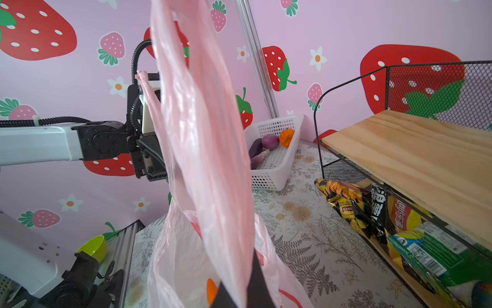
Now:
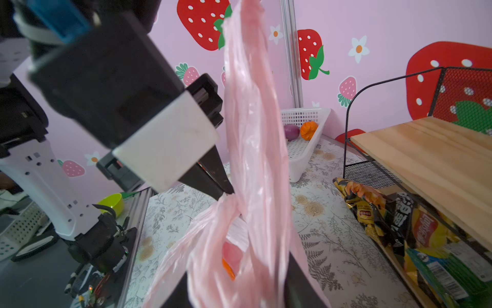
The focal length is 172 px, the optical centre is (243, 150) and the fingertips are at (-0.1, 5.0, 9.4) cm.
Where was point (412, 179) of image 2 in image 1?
[378, 169]
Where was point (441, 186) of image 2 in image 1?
[401, 172]
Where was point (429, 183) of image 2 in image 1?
[392, 170]
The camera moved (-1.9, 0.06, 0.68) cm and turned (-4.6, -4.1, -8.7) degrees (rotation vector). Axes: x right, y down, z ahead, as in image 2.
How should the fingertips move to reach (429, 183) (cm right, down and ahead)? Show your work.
Match in image 1: (392, 170)
Lens distortion: small
Without the rotation = (392, 170) rotated by (4.6, 4.1, 8.7) degrees = (409, 181)
Disparity in x = 409 − 429 = -20 px
Pixels from centre = 409 − 243 = 166 px
Depth = (focal length × move right − pixels from centre × move ahead) ÷ disparity = (172 × (-1.9) − 166 × 0.68) ÷ (-20) = (-326.8 − 112.88) ÷ (-20) = -439.68 ÷ (-20) = 22.0 cm
Right of the camera ≈ 23.9 cm
Down from the camera ≈ 4.0 cm
Offset = (right, down, depth) − fingertips = (23.9, 4.0, 22.0) − (-0.1, 5.0, 9.4) = (24.0, -1.0, 12.6) cm
Would closing now pinch that exact spot? no
